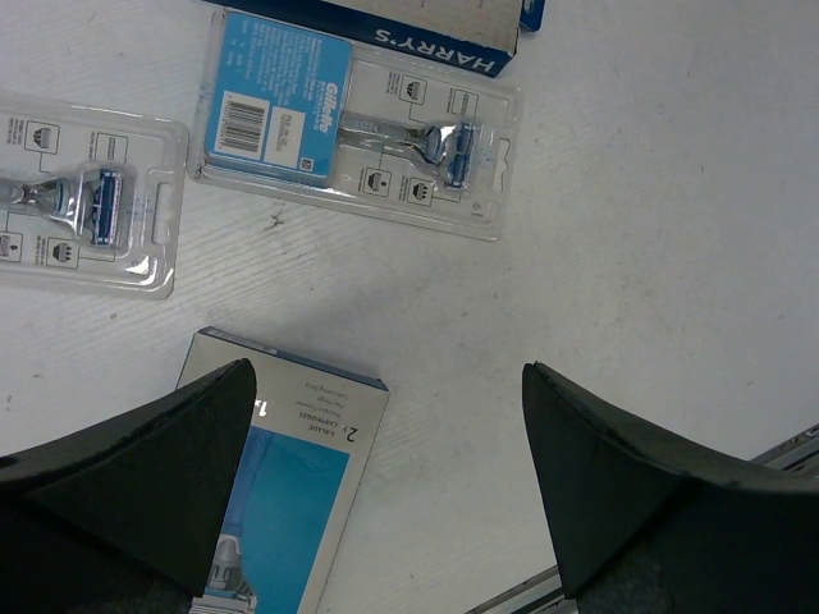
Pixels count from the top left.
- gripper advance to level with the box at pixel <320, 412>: 51 millimetres
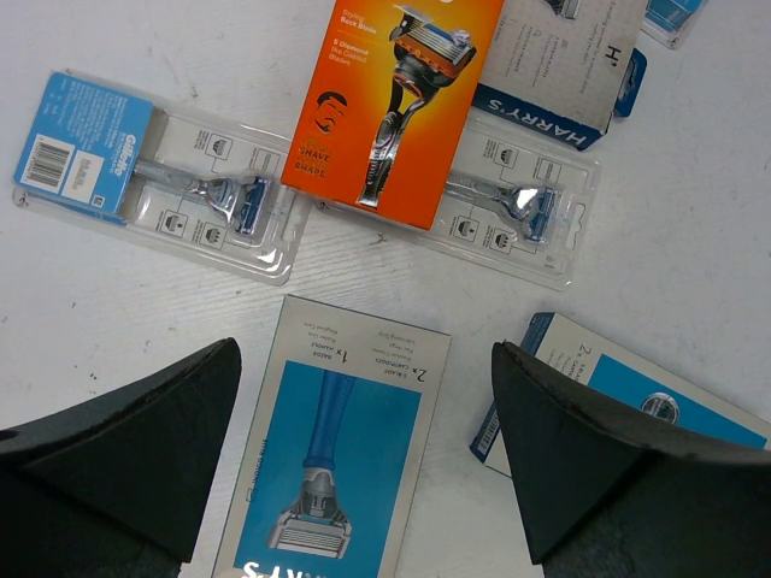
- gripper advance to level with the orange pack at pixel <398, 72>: 211 millimetres
